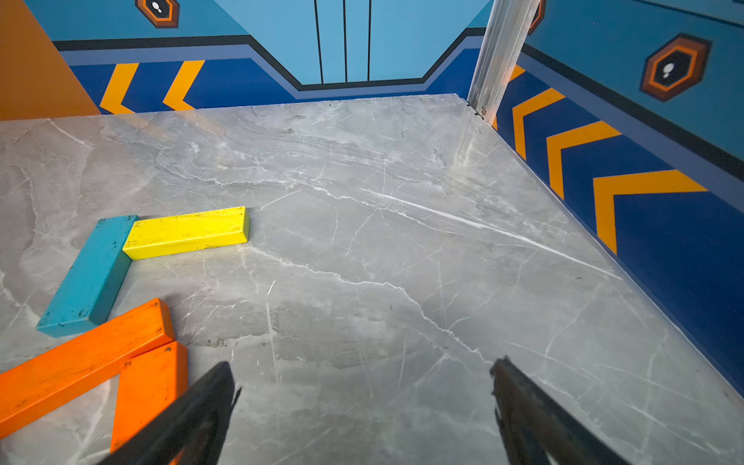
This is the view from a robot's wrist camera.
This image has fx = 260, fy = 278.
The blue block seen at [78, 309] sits 20.5 centimetres from the gripper's fingertips.
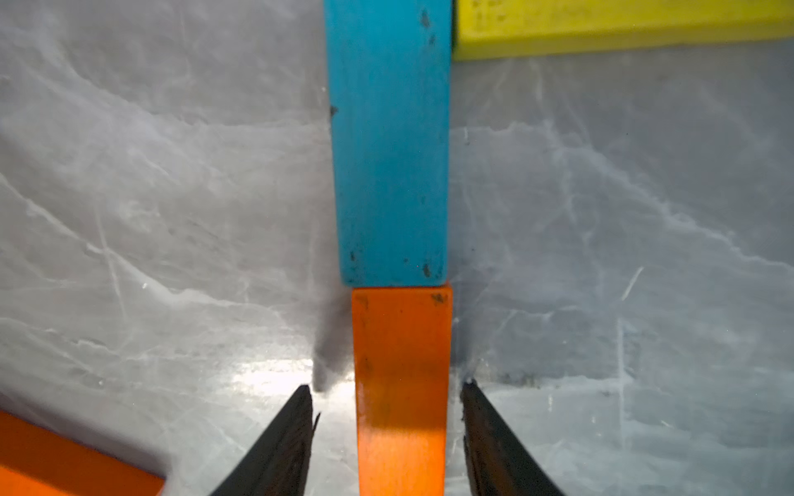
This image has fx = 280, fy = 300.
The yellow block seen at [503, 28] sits 10.5 centimetres from the gripper's fingertips.
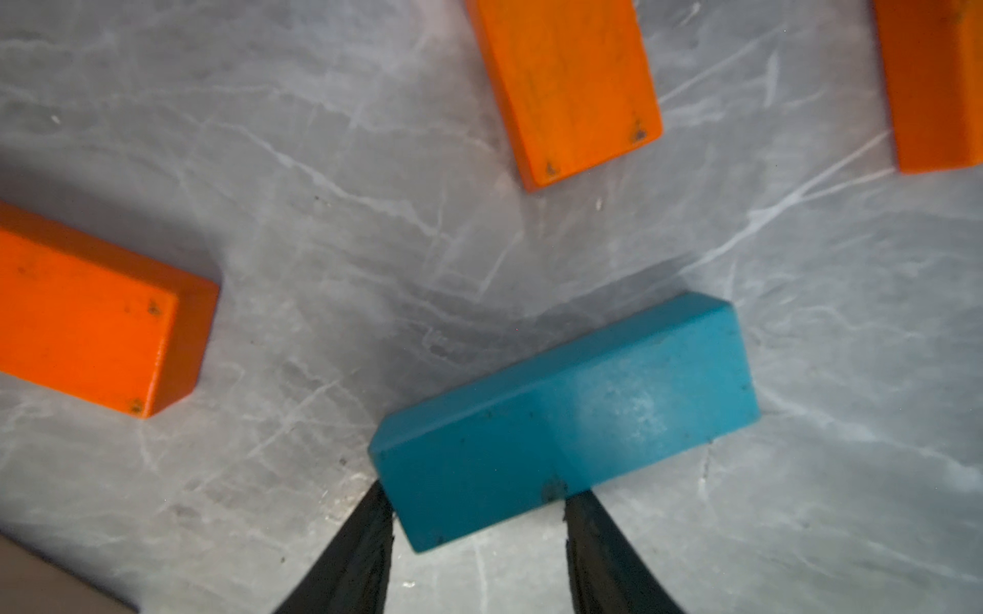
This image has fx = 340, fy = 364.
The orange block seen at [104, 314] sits 9.8 centimetres from the gripper's fingertips.
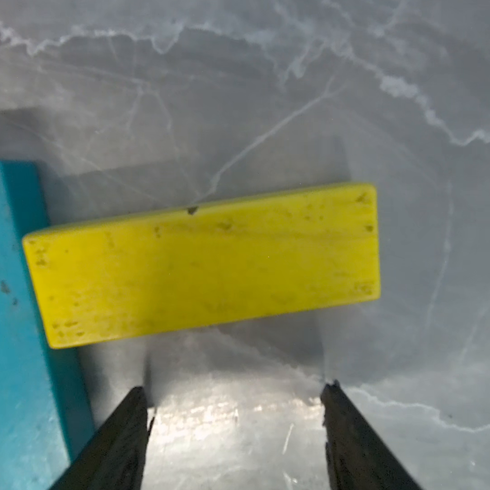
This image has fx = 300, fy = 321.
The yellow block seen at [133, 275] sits 5.1 centimetres from the gripper's fingertips.
